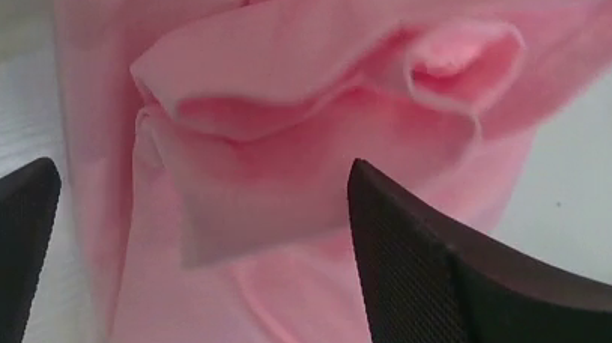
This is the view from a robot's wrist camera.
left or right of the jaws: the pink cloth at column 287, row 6 Pretty sure it's right.
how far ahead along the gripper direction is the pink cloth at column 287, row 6 I'd say 67 mm.
